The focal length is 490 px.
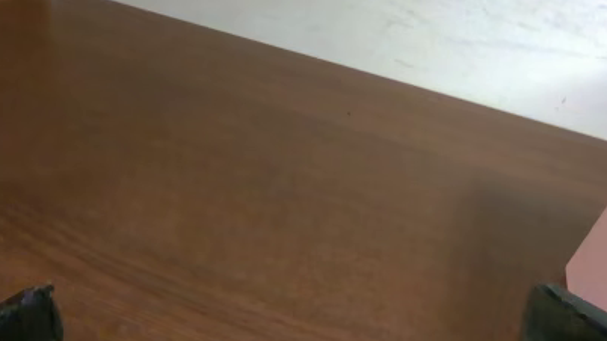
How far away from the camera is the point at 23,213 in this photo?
333 mm

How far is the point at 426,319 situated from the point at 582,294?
0.116m

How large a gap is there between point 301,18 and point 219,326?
1.428ft

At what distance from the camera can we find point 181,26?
648mm

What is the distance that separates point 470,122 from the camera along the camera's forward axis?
22.15 inches

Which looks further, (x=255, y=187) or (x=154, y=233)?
(x=255, y=187)

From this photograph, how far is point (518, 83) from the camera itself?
0.586 meters

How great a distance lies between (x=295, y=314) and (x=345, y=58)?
40.2 centimetres

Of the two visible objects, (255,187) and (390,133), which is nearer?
(255,187)

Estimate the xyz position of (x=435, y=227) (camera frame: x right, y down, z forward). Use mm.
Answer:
(107, 45, 403)

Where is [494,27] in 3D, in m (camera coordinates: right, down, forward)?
(0.221, -0.166, 0.560)

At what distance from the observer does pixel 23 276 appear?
29.4 centimetres

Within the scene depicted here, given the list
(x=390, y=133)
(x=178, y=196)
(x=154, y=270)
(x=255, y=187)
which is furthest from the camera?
(x=390, y=133)

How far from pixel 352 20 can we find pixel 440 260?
344mm

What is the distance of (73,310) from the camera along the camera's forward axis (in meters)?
0.283

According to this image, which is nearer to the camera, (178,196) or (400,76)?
(178,196)

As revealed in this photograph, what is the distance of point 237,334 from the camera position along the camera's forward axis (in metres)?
0.290

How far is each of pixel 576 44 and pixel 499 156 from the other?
16.7cm

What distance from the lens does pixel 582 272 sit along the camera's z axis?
0.358 meters

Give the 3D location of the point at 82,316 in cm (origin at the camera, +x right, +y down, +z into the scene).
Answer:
(-12.6, 8.2, 28.1)

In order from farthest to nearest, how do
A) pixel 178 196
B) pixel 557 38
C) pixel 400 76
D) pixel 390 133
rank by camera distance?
pixel 400 76 → pixel 557 38 → pixel 390 133 → pixel 178 196

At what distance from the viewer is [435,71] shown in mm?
606

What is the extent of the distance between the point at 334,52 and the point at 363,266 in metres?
0.355
